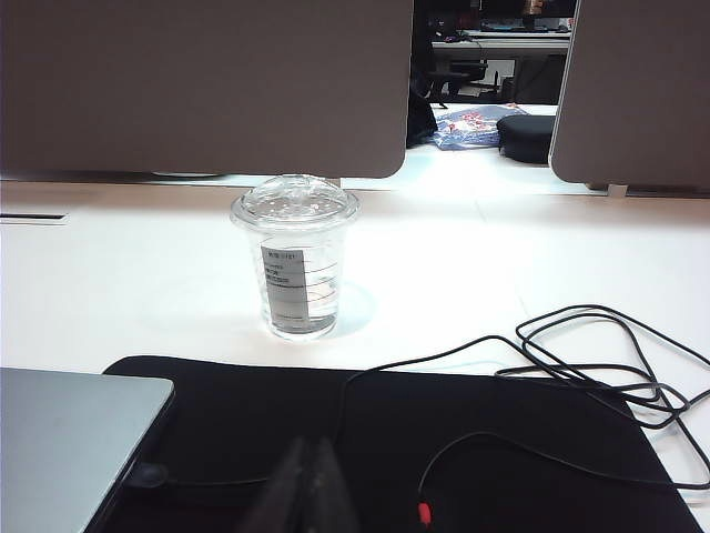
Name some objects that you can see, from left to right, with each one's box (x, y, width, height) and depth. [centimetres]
1. silver laptop: [0, 369, 173, 164]; 27.6 cm
2. silver laptop: [0, 0, 413, 178]; 66.7 cm
3. black desk mat: [104, 356, 597, 177]; 31.4 cm
4. black cable: [171, 304, 539, 195]; 35.3 cm
5. clear plastic cup: [231, 174, 128, 166]; 35.0 cm
6. clear plastic bag: [432, 103, 96, 47]; 99.6 cm
7. black pouch: [497, 114, 58, 49]; 86.6 cm
8. silver laptop: [551, 0, 159, 189]; 65.7 cm

